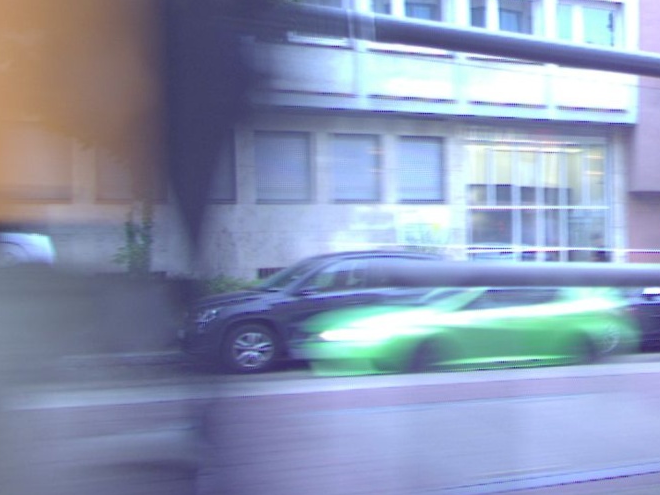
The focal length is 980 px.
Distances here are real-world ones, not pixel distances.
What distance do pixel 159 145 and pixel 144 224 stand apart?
0.19 m

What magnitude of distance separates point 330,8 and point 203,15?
24 cm

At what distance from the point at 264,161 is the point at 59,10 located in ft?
1.40

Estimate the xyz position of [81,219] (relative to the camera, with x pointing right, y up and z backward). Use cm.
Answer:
(-38, 4, -173)

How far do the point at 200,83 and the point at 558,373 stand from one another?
2.69 meters

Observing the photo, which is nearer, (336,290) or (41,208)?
(41,208)

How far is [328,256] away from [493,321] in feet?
34.0

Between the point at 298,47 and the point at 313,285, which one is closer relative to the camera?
the point at 313,285

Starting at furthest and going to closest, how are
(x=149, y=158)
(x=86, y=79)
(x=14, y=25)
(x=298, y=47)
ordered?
(x=86, y=79)
(x=298, y=47)
(x=149, y=158)
(x=14, y=25)

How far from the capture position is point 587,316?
12.4 metres

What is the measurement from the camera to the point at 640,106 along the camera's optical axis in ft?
76.1

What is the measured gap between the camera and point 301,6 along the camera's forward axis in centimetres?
197

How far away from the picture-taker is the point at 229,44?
176cm

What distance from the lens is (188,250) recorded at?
159cm

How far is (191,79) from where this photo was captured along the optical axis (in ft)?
5.20

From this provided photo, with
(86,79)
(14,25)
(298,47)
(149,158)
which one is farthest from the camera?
(86,79)

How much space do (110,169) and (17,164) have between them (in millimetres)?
294

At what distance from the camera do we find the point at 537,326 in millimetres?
12052

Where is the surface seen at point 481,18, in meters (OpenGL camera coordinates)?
(0.29, 0.42, -1.86)

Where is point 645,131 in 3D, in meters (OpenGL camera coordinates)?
(7.69, 2.76, -23.24)

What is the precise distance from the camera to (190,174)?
5.16 feet

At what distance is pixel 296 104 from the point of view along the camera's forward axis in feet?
5.96

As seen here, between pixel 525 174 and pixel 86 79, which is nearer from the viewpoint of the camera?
pixel 525 174
